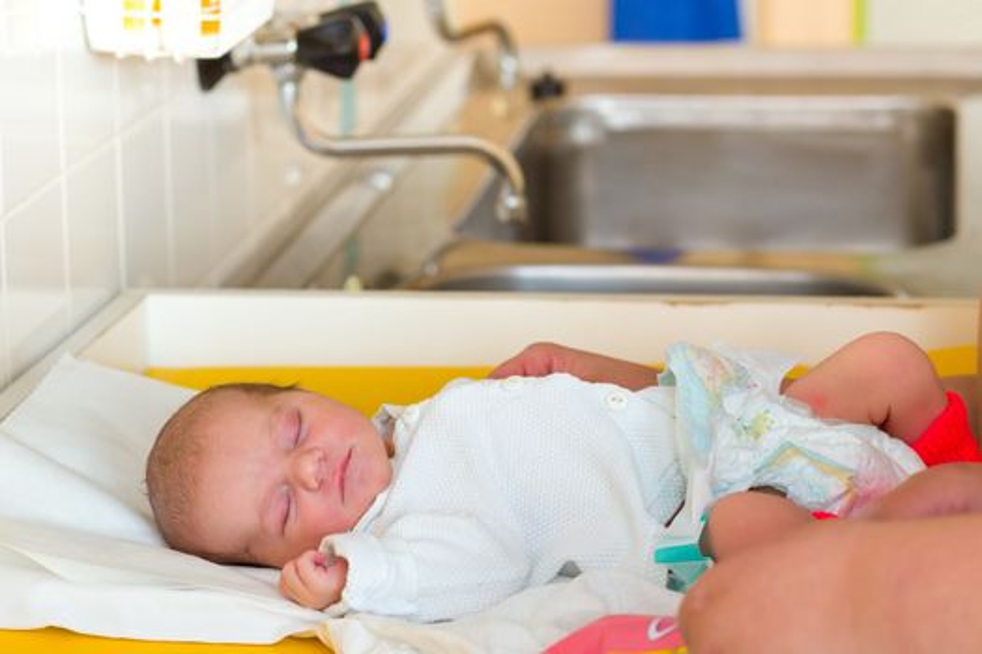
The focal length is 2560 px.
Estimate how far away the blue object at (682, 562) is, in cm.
120.2
